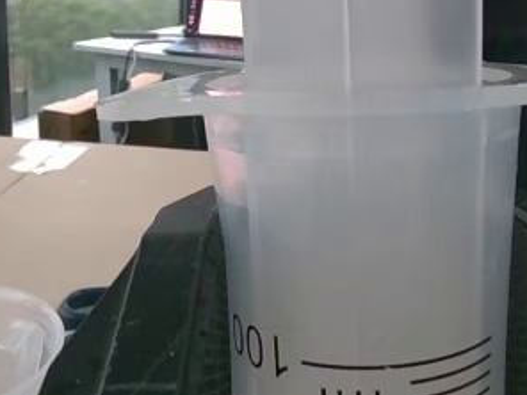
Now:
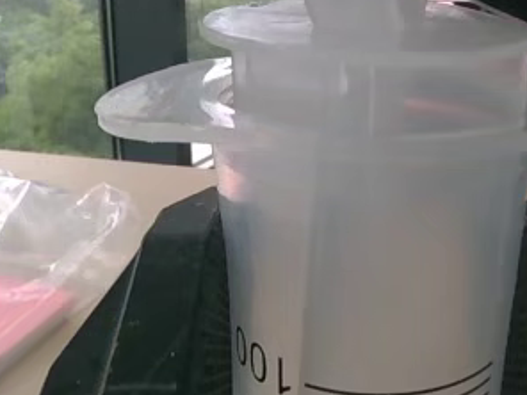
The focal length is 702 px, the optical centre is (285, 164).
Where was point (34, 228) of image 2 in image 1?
out of view
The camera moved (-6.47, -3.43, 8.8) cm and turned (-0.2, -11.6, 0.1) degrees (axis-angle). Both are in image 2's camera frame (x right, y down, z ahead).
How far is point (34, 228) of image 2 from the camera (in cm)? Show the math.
In image 1: out of view, so can't triangulate
Depth by eye ≈ 42.1 cm
